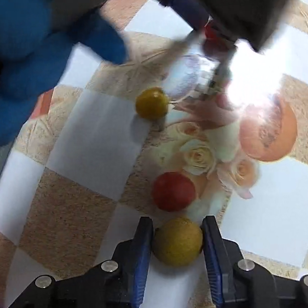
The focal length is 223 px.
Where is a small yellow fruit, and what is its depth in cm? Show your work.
Pixel: (151, 103)
Edges: (135, 103), (168, 103)
Apparent span = 168 − 135 = 33 px
True span ≈ 2.2 cm
Distance = focal length × true span ÷ apparent span = 223 × 2.2 ÷ 33 = 14.9 cm
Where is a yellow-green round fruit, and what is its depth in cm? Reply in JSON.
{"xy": [178, 240], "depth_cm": 10.6}
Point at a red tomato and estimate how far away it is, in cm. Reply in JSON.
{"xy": [173, 191], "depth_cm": 13.0}
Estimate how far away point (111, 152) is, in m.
0.145
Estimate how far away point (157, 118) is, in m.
0.146
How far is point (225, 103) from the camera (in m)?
0.149
